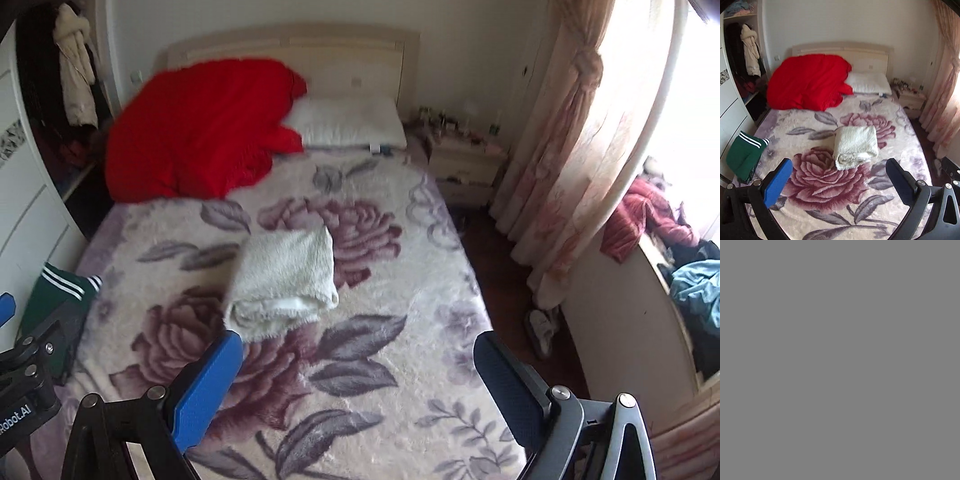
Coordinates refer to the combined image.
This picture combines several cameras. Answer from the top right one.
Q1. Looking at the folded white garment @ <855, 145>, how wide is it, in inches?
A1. Just about 9.3 in.

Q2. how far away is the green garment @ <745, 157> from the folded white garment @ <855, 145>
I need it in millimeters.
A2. Approximately 674 mm.

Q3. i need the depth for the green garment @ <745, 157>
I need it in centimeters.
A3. 50.4 cm.

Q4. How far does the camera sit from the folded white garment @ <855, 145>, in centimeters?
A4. Somewhere near 58.1 cm.

